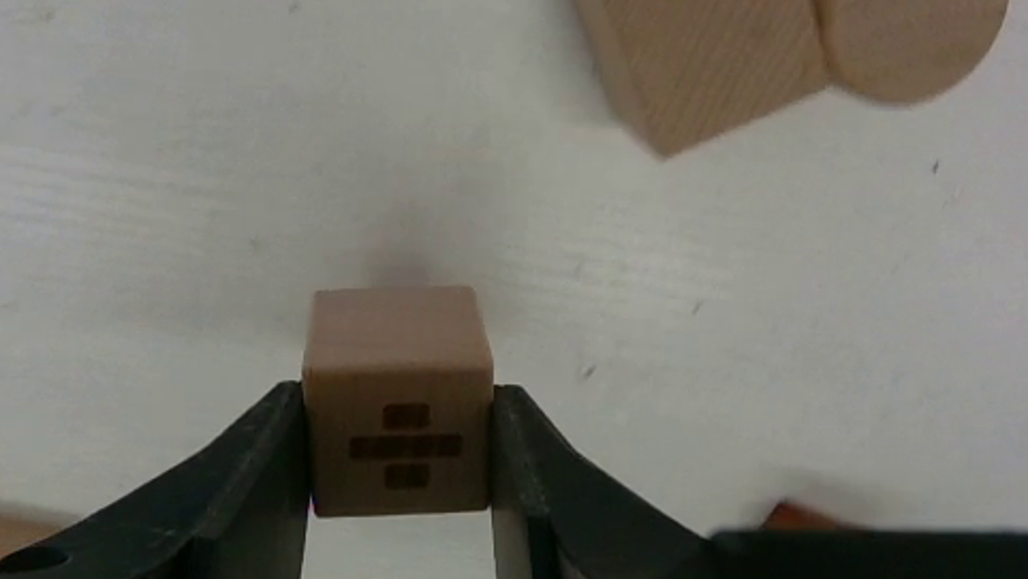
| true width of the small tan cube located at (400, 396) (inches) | 1.1 |
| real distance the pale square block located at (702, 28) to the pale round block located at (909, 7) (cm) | 3.3 |
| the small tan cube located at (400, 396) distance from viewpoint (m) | 0.129 |
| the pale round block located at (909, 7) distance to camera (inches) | 5.1 |
